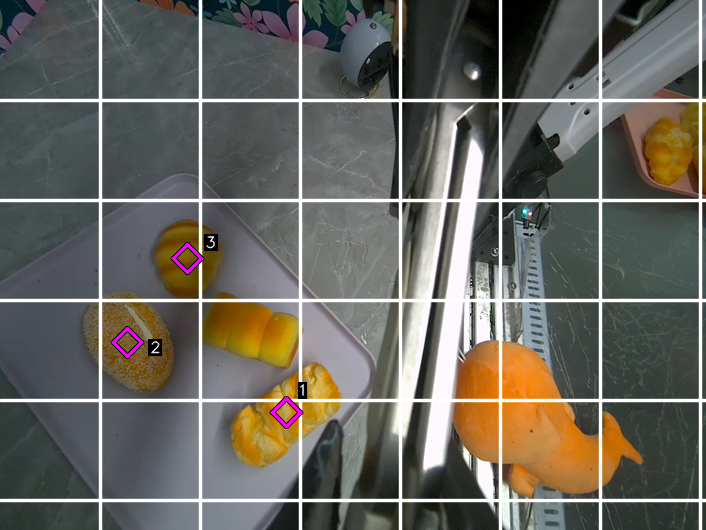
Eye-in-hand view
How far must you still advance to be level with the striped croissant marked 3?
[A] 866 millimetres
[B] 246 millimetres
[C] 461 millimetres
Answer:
[B] 246 millimetres
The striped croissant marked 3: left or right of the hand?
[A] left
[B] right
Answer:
[A] left
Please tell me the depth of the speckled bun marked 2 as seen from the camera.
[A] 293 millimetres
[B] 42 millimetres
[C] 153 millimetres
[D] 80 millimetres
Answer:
[A] 293 millimetres
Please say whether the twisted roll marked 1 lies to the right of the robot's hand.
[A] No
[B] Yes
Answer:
[A] No
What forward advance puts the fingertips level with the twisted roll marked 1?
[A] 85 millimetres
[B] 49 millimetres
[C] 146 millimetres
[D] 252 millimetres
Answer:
[C] 146 millimetres
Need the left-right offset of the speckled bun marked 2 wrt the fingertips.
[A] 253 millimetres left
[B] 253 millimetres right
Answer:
[A] 253 millimetres left
